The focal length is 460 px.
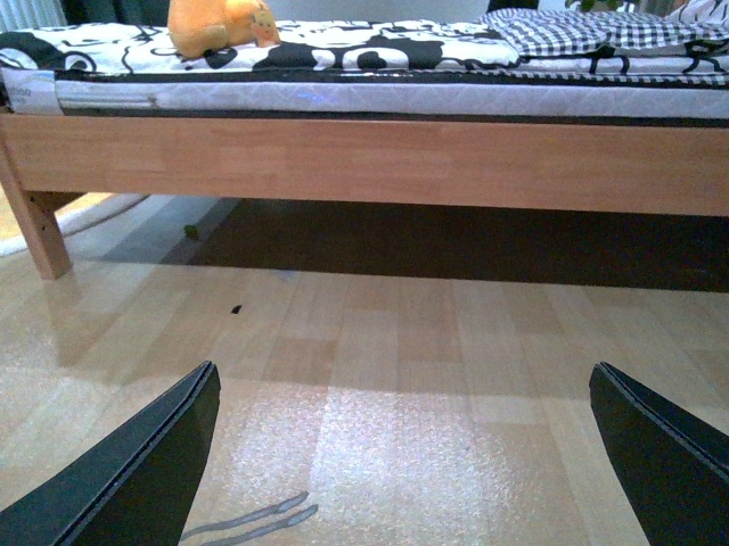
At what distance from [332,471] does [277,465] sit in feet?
0.28

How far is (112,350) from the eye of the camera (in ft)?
3.07

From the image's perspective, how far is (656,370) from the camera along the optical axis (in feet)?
2.90

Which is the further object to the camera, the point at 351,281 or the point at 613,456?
the point at 351,281

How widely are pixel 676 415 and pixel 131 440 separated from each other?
9.7 cm

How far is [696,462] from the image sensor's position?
74 millimetres

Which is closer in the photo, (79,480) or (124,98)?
(79,480)

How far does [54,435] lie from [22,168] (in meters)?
0.61

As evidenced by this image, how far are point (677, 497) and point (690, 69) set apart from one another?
3.457 feet

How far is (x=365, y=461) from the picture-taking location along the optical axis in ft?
2.33

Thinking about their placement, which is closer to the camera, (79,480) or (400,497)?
(79,480)

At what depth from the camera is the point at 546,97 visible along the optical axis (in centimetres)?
86.3

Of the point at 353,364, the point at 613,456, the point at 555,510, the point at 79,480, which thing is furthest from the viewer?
the point at 353,364

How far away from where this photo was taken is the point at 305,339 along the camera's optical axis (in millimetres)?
970

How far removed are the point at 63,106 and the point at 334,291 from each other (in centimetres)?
71.0

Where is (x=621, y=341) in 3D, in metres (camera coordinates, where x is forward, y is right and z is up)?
(0.955, 0.545, -0.135)

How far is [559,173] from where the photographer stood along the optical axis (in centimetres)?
89.5

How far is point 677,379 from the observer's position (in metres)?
0.86

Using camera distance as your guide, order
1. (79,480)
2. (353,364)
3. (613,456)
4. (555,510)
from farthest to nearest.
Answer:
(353,364) → (555,510) → (613,456) → (79,480)

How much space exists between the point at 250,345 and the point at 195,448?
0.90 metres

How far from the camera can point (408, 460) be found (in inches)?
28.06

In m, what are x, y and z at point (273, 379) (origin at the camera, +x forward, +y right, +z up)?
(0.868, -0.174, -0.194)

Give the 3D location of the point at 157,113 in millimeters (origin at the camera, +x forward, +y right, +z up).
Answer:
(939, -431, 345)
